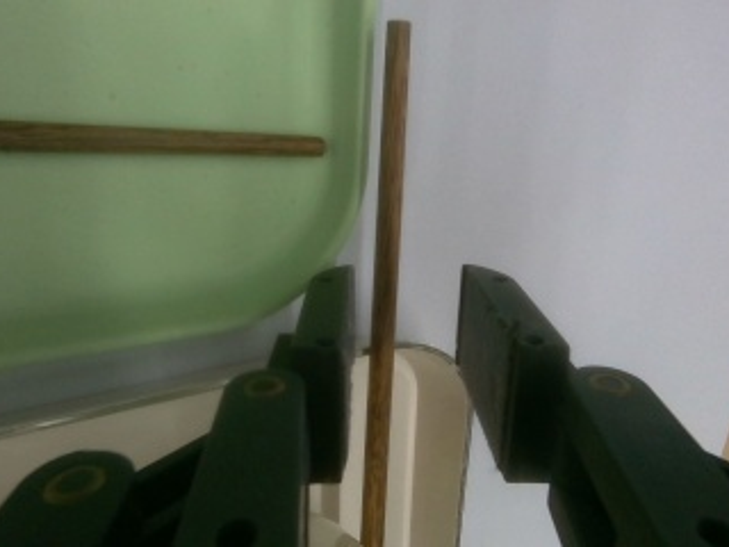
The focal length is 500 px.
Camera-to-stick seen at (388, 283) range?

9.4 centimeters

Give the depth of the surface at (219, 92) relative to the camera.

9.7 centimeters

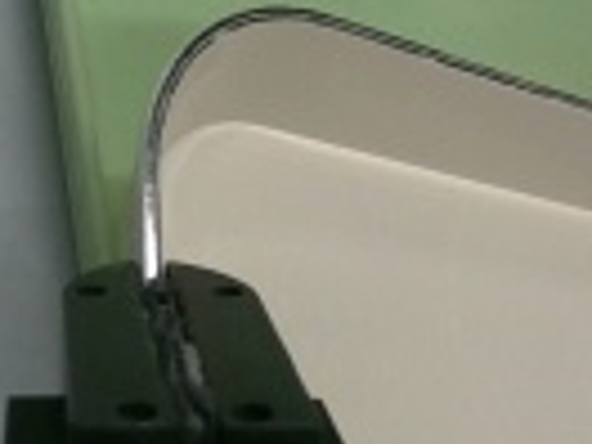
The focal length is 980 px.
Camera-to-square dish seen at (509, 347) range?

19.3 centimeters

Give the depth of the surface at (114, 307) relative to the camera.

10.1 centimeters

